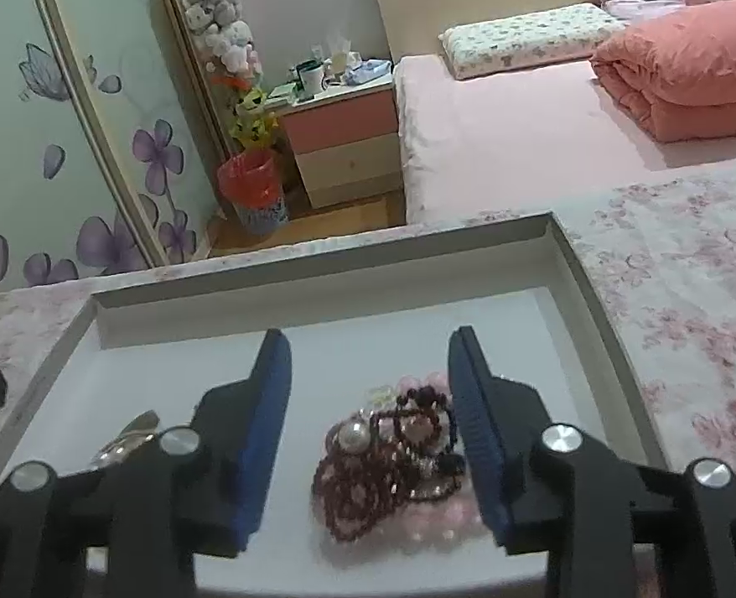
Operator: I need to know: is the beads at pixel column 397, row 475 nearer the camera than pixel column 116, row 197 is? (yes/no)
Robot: Yes.
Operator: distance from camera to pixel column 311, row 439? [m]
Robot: About 0.25 m.
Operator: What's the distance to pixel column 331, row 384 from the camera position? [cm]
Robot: About 27 cm.
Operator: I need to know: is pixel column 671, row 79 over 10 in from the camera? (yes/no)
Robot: Yes.
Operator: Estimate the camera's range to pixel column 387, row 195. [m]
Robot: About 2.05 m.
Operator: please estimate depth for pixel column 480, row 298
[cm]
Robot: About 30 cm.
